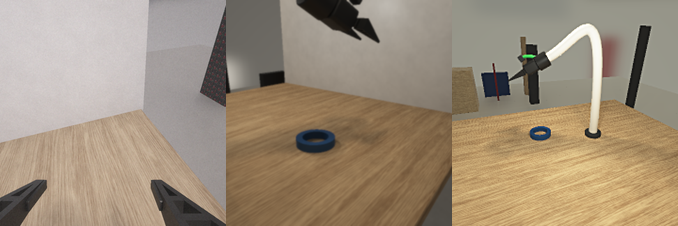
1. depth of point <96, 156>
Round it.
47 centimetres
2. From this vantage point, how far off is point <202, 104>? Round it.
209 centimetres
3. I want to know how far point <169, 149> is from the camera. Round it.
47 centimetres
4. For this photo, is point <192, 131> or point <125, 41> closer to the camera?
Point <125, 41>
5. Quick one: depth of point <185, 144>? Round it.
153 centimetres
